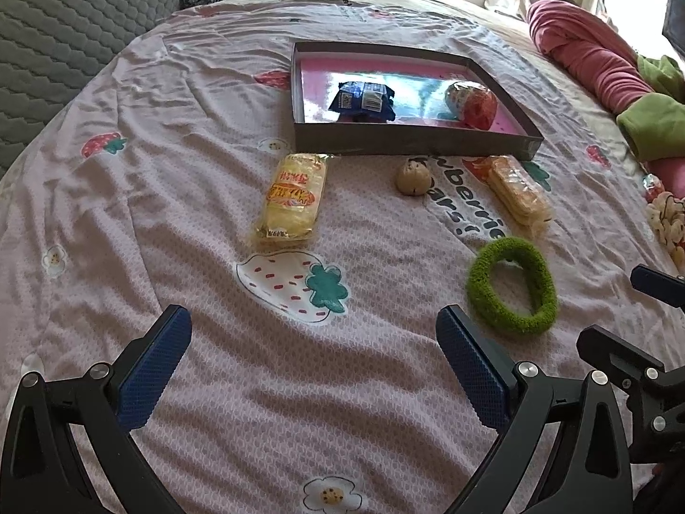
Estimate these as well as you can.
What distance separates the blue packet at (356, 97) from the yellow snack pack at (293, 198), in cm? The vector from the blue packet at (356, 97) to the yellow snack pack at (293, 198) has a length of 15.6 centimetres.
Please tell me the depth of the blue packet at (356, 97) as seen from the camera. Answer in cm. The blue packet at (356, 97) sits 29.3 centimetres from the camera.
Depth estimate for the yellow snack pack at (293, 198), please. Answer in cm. The yellow snack pack at (293, 198) sits 20.7 centimetres from the camera.
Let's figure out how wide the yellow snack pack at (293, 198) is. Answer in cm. A gripper closing on the yellow snack pack at (293, 198) needs an opening of about 3.8 centimetres.
